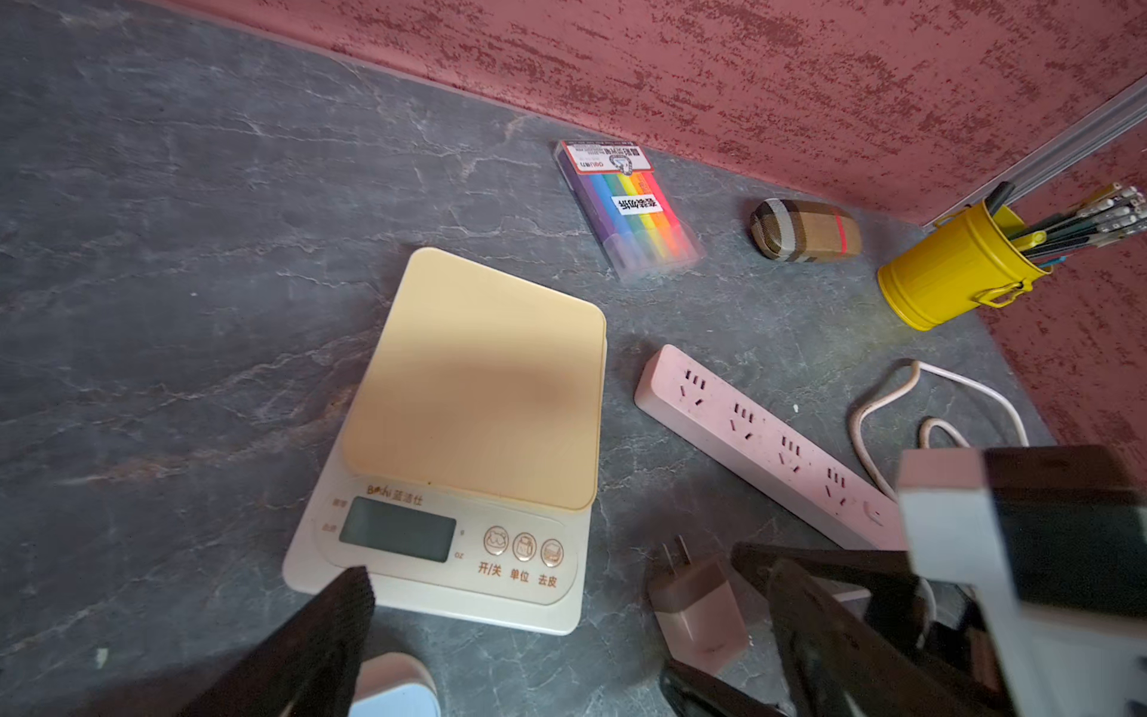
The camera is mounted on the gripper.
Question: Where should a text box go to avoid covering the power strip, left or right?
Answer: Left

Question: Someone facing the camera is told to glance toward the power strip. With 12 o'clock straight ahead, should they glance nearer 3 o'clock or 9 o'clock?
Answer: 9 o'clock

